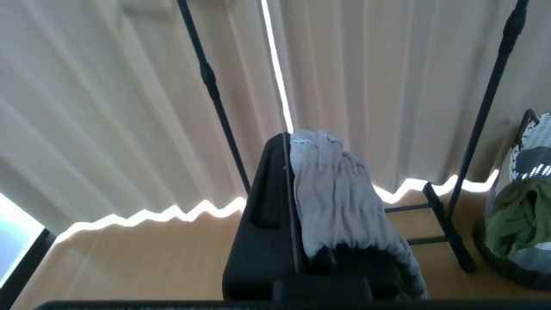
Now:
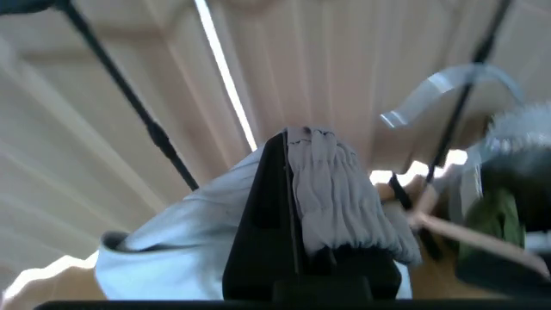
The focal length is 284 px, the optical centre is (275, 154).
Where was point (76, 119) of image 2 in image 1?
[147, 68]
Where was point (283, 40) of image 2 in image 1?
[327, 16]
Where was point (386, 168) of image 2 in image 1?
[420, 176]
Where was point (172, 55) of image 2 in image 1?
[232, 22]
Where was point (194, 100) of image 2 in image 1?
[243, 68]
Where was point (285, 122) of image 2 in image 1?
[322, 102]
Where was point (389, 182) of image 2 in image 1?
[423, 190]
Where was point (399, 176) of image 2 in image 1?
[435, 185]
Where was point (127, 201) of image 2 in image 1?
[172, 163]
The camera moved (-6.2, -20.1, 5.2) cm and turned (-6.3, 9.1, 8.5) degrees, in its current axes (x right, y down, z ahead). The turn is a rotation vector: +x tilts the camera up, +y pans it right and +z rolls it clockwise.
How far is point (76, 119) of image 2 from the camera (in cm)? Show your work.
Match in image 1: (147, 68)
Lens distortion: small
Corrected for the turn = (147, 68) rotated by (6.3, -9.1, -8.5) degrees = (66, 49)
Disparity in y = 49 - 119 = -70 px
Pixels from centre = 49 - 154 = -105 px
Depth = (focal length × move down - pixels from centre × move ahead) / disparity = (284 × (-20.1) - (-105) × 5.2) / (-70) = (-5708.4 - (-546)) / (-70) = -5162.4 / (-70) = 73.7 cm
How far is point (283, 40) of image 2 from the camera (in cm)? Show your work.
Match in image 1: (327, 16)
Lens distortion: small
Corrected for the turn = (327, 16) rotated by (6.3, -9.1, -8.5) degrees = (259, -26)
Disparity in y = -26 - 40 = -66 px
Pixels from centre = -26 - 154 = -180 px
Depth = (focal length × move down - pixels from centre × move ahead) / disparity = (284 × (-20.1) - (-180) × 5.2) / (-66) = (-5708.4 - (-936)) / (-66) = -4772.4 / (-66) = 72.3 cm
